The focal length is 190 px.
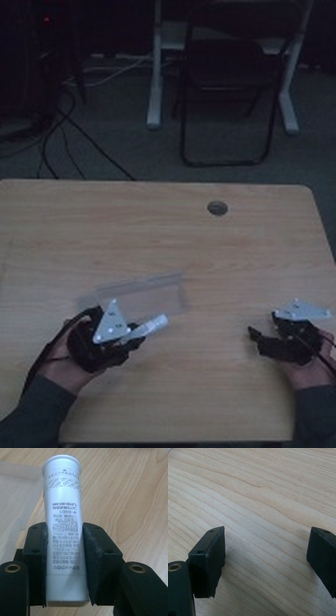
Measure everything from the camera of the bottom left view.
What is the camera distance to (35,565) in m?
0.074

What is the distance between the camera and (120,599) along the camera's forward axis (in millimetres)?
77

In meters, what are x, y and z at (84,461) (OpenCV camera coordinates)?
(0.000, -0.091, 0.248)

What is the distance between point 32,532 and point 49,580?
0.025 meters

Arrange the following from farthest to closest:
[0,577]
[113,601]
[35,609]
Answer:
[35,609]
[113,601]
[0,577]

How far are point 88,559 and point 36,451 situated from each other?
0.715 feet

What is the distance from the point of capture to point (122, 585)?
0.243 feet

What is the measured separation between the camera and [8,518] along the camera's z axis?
0.642 feet

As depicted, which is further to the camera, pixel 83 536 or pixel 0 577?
pixel 83 536

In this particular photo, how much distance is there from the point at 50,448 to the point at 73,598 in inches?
9.11

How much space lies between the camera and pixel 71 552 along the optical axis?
3.62 inches

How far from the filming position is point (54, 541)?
0.093 metres

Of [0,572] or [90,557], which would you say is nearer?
[0,572]

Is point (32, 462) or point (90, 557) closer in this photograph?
point (90, 557)

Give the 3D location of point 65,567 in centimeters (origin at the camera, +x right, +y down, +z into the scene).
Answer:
(-0.9, 1.7, 8.8)

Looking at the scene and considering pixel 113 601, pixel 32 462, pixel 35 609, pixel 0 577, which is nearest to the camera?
pixel 0 577

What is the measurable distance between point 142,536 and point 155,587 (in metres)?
0.134

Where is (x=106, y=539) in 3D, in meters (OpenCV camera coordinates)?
(0.009, 0.003, 0.088)

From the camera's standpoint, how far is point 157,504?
219mm

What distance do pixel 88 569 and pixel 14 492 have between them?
165 mm

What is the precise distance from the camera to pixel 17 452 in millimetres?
253

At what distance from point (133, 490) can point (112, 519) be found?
48 millimetres

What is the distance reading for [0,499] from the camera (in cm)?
20.8
